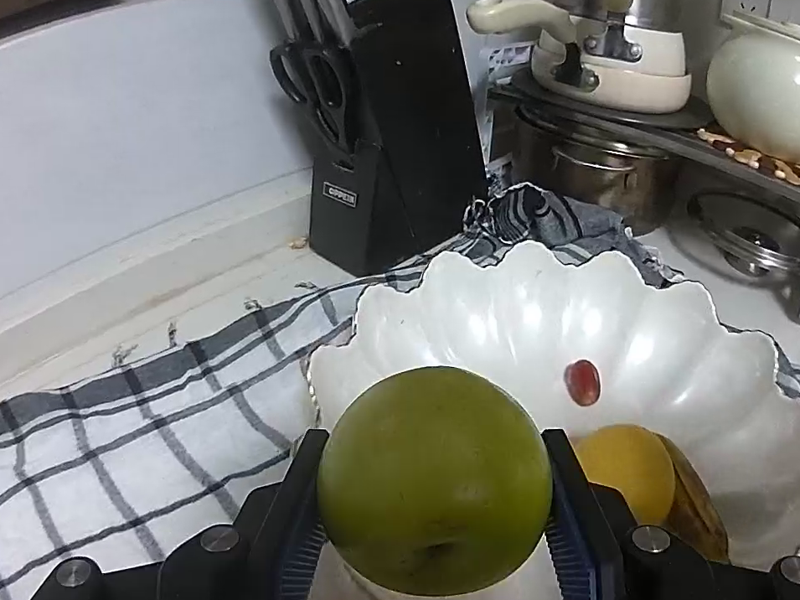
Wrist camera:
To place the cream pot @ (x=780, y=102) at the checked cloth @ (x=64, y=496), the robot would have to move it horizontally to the left in the image.
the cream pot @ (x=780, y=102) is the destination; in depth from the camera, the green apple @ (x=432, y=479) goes farther
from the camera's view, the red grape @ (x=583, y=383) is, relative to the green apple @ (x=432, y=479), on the right.
